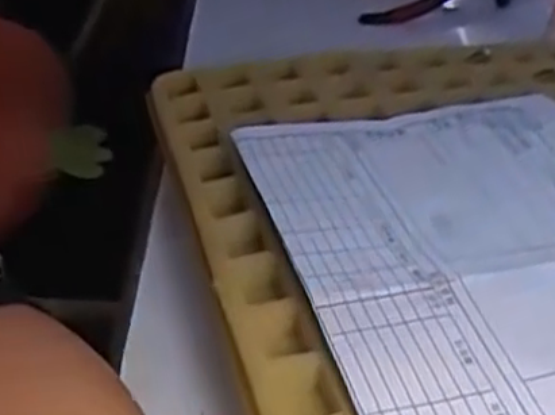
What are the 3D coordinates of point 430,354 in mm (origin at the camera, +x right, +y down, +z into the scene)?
(46, 45, 278)

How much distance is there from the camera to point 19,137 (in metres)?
1.056

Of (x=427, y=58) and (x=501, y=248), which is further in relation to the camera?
(x=427, y=58)

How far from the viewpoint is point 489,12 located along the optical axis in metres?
0.620

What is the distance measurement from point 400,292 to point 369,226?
0.037 m

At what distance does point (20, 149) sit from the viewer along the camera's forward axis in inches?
41.24

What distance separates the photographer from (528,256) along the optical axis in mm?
318

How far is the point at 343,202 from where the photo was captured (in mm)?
337

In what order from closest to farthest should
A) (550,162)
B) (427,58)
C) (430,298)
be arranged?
1. (430,298)
2. (550,162)
3. (427,58)

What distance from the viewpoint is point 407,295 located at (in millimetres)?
297

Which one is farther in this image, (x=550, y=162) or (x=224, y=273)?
(x=550, y=162)

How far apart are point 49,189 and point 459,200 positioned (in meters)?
0.750

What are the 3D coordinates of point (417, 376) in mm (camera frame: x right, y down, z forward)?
(41, 50, 271)

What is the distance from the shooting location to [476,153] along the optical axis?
0.368m

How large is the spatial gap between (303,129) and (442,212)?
0.070 metres

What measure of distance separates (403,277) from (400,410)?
0.054 meters

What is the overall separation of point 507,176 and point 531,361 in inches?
3.73

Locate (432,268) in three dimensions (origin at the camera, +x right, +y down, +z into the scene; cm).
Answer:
(5.2, 2.1, 30.9)

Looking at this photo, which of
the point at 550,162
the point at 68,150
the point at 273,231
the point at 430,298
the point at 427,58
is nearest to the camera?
the point at 430,298

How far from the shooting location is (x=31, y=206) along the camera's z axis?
3.391ft

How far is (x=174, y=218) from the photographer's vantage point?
0.389m

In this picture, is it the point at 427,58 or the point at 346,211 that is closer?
the point at 346,211
